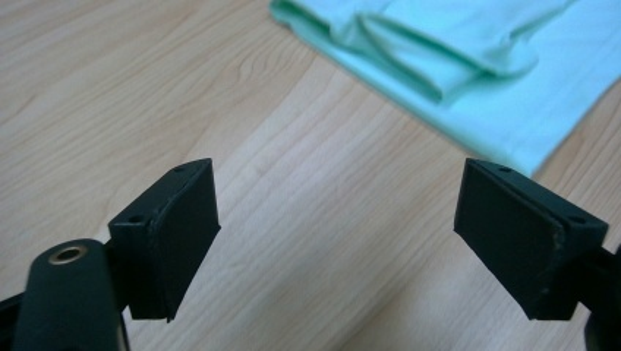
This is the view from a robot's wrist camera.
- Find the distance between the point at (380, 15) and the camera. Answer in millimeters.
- 206 mm
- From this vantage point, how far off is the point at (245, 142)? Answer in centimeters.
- 16.3 cm
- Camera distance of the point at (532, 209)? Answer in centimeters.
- 7.2 cm
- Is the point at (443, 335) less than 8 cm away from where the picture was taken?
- no
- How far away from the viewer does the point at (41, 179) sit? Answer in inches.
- 6.2 in
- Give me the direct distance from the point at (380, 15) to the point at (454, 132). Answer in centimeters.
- 9.8 cm
